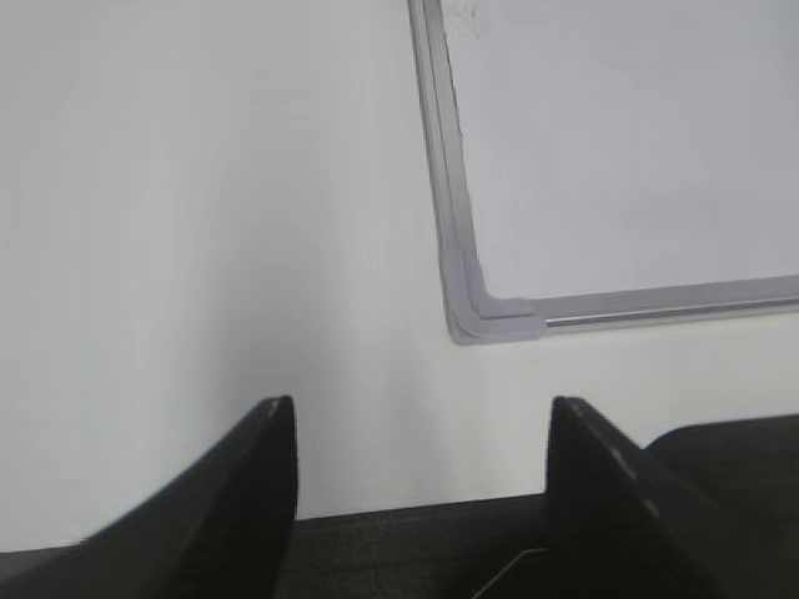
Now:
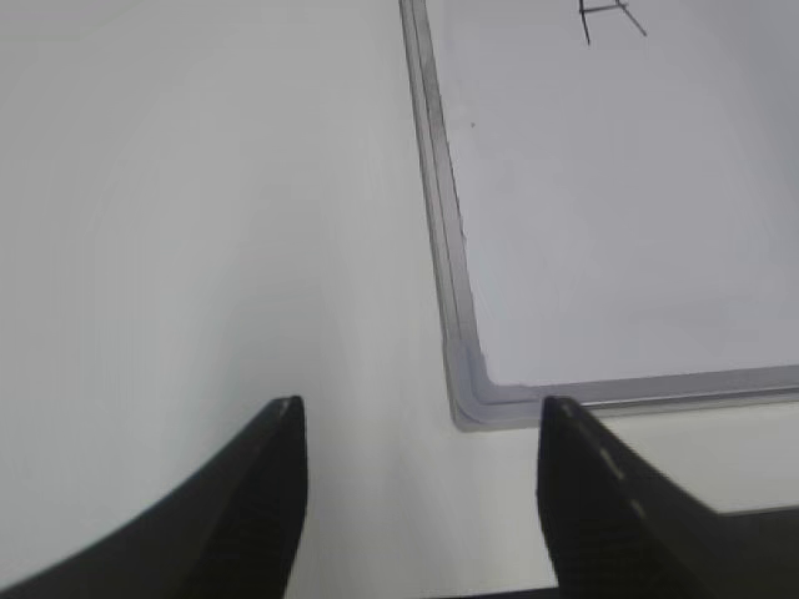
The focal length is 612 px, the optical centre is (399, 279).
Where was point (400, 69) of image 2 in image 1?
out of view
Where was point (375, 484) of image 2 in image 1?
[372, 399]
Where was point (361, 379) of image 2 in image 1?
[355, 294]
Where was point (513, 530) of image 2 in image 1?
[510, 441]
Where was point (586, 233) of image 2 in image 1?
[593, 136]
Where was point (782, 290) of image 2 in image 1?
[795, 195]
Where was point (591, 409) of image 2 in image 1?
[591, 322]
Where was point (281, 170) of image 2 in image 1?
[262, 66]
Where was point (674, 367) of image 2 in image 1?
[679, 277]
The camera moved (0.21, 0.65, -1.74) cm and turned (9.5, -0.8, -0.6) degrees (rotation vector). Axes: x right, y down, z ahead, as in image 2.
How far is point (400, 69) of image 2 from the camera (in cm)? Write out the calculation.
Same point in image 1: out of view, so can't triangulate
Depth by eye ≈ 45.4 cm
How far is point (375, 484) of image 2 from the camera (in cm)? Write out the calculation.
Same point in image 1: (372, 399)
Lens distortion: small
Without the rotation = (372, 399) rotated by (-9.5, 0.8, 0.6) degrees = (378, 509)
Disparity in y = 509 - 484 = 25 px
Pixels from centre = 509 - 279 = 230 px
Depth = (focal length × move down - pixels from centre × move ahead) / disparity = (612 × 0.65 - 230 × (-1.74)) / 25 = (397.8 - (-400.2)) / 25 = 798 / 25 = 31.9 cm
